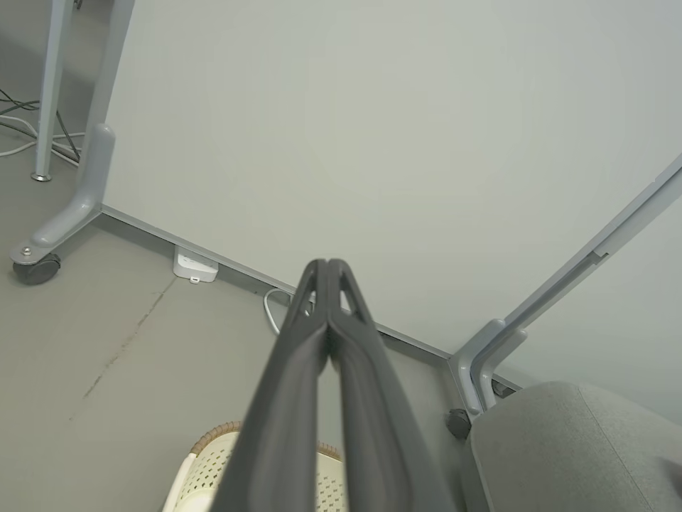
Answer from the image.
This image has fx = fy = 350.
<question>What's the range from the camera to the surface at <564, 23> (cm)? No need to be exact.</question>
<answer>52 cm</answer>
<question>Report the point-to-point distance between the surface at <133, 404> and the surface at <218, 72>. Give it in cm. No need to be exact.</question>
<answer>55 cm</answer>
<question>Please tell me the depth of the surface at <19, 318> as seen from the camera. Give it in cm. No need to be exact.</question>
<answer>53 cm</answer>
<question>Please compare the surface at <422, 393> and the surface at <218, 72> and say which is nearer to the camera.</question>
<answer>the surface at <218, 72></answer>
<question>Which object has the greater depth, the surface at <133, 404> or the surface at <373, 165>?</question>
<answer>the surface at <373, 165></answer>
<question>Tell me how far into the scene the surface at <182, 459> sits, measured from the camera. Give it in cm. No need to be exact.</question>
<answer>51 cm</answer>
